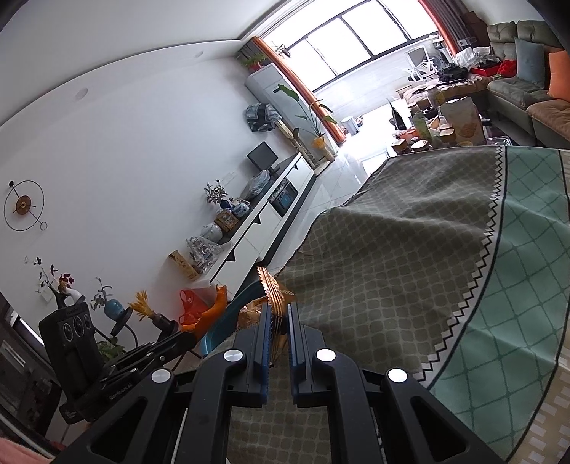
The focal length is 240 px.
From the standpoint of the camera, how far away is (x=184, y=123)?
2.129m

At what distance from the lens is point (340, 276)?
239 millimetres

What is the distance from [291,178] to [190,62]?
2120mm

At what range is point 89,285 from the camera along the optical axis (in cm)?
120.6

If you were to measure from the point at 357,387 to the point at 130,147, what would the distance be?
2282 mm

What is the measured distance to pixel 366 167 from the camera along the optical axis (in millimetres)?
2295

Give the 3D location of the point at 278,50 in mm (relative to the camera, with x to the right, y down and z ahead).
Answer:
(-82, -3381, 3394)

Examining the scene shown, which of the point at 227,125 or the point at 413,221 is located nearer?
the point at 413,221

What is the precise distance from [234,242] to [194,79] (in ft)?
7.314

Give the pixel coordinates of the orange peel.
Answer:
(214, 306)

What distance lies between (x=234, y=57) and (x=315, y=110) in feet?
5.400

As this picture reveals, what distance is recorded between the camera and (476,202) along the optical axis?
0.171 meters

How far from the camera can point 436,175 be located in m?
0.245

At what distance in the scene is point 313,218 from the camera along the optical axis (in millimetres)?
2129

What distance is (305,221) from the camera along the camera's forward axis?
218.0cm

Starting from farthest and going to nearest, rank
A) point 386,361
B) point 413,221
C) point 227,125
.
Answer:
point 227,125, point 413,221, point 386,361

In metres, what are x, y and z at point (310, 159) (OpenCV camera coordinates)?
(0.345, -0.983, 3.079)

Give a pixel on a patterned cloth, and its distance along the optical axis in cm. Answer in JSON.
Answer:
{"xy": [414, 262], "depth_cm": 18.9}

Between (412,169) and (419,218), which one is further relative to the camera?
(412,169)
